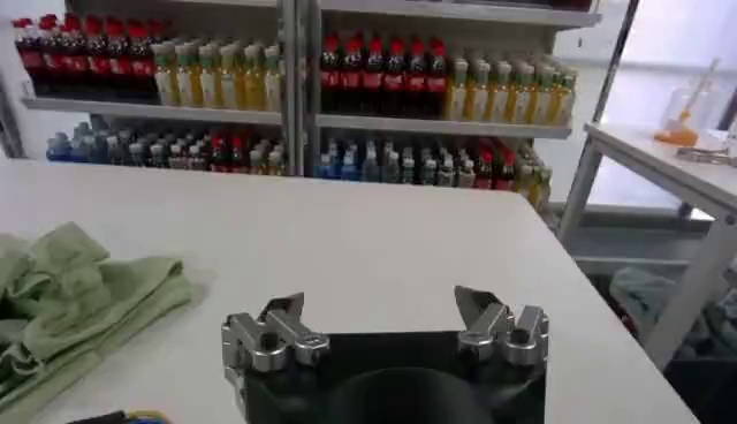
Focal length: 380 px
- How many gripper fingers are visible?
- There are two gripper fingers visible.
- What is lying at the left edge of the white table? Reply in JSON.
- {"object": "green cloth"}
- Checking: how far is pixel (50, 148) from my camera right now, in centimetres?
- Pixel (50, 148) sits about 136.9 centimetres away.
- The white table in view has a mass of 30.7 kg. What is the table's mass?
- 30.7 kg
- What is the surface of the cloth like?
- Wrinkled and folded
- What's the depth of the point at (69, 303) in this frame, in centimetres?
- About 33.2 centimetres.
